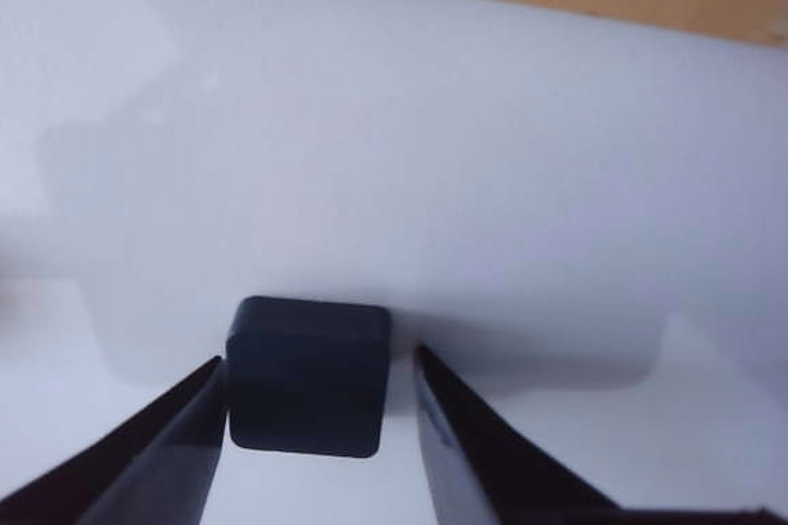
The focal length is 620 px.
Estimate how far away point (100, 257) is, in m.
0.118
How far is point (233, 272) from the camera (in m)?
0.120
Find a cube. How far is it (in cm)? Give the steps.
Location: (309, 373)
Opposite edges: (227, 370), (387, 384)
Span in the image = √((387 - 227)² + (384 - 370)²) = 161 px
Physical span ≈ 3.0 cm
Distance = focal length × physical span / span in the image = 620 × 3.0 / 161 = 11.6 cm
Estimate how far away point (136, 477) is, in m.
0.076
